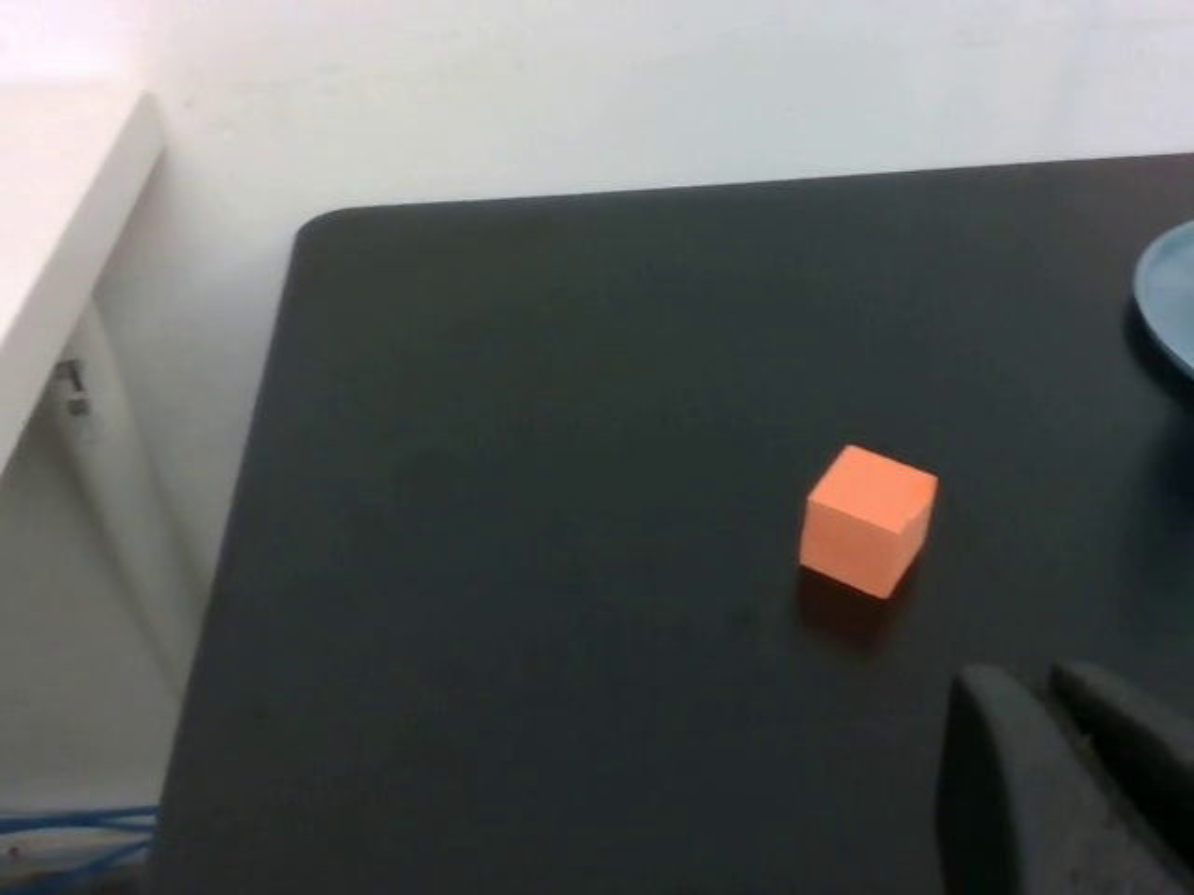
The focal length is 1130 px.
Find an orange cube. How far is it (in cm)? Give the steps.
Pixel: (872, 521)
Endpoints: (842, 582), (888, 460)
Apparent span = sqrt((888 - 842)**2 + (582 - 460)**2) = 130 px
Physical span ~ 5.0 cm
Depth = focal length * physical span / apparent span = 1130 * 5.0 / 130 = 43.5 cm
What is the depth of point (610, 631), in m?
0.42
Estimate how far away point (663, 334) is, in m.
0.56
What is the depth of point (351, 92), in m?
0.63
